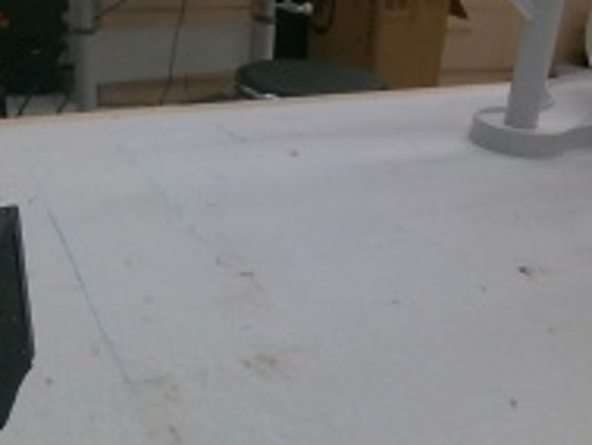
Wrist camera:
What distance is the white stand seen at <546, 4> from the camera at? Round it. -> 0.41m.
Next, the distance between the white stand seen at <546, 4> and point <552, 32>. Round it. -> 0.02m.
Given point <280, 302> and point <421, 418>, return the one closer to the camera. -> Point <421, 418>.
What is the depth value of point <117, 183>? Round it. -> 0.36m.
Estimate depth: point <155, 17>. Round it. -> 2.08m.
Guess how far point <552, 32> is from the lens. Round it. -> 0.42m.
